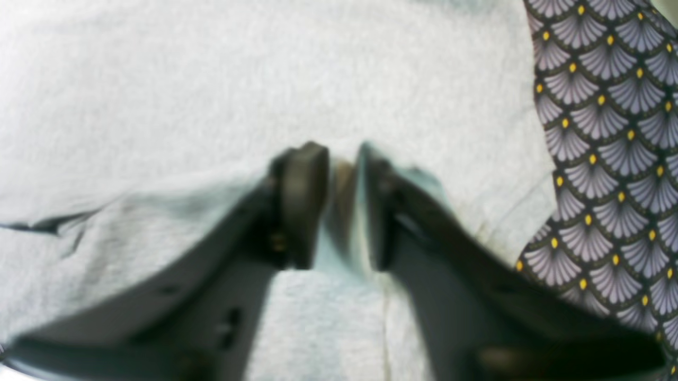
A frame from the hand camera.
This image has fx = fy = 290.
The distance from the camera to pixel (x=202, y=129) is 18.3cm.
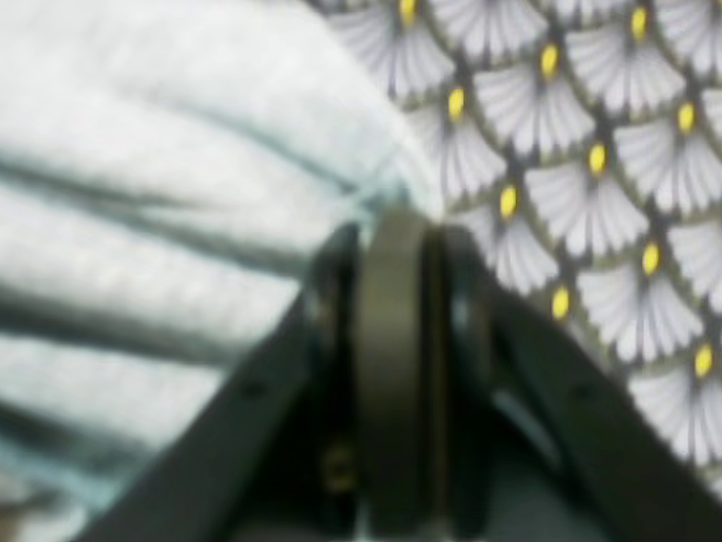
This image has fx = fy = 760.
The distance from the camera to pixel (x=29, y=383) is 16.4cm.
